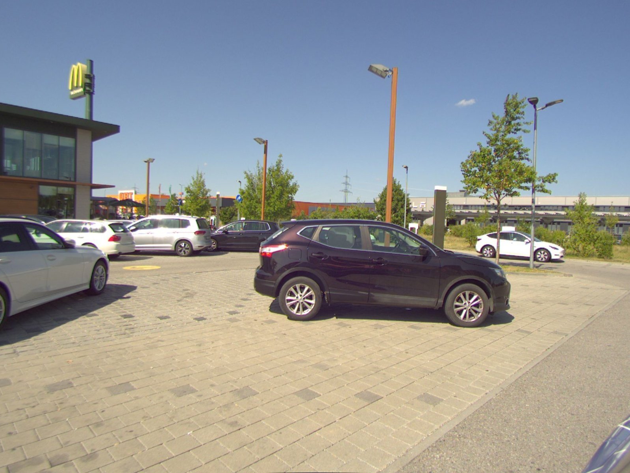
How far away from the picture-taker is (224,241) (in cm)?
1876

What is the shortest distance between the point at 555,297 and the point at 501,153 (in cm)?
757

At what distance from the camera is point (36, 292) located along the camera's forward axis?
223 inches

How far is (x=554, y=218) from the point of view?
6373 centimetres

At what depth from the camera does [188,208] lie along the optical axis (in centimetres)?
3002

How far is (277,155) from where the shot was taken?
914 inches

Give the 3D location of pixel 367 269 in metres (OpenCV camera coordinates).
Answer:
(0.81, 0.49, 6.06)

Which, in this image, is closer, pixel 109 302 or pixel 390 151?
pixel 109 302

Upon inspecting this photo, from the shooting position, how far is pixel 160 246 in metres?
16.2

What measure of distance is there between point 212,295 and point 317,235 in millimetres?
2397

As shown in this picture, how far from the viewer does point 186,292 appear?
8123 millimetres

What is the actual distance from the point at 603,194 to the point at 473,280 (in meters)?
85.5

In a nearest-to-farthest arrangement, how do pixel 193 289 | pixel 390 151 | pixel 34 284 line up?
pixel 34 284
pixel 193 289
pixel 390 151

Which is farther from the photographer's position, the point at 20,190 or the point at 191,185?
the point at 20,190

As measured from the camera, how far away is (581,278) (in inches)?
506

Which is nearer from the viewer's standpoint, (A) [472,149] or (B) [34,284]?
(B) [34,284]

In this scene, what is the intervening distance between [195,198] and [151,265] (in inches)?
741

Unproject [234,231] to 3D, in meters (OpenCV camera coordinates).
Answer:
(-3.88, -0.25, 18.78)

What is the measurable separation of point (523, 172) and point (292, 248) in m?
11.3

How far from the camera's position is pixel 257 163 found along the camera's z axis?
79.6ft

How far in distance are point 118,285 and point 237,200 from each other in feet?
52.8

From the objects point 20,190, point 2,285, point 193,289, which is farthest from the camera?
point 20,190

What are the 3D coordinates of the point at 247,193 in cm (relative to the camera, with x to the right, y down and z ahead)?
(-405, -248, 2356)
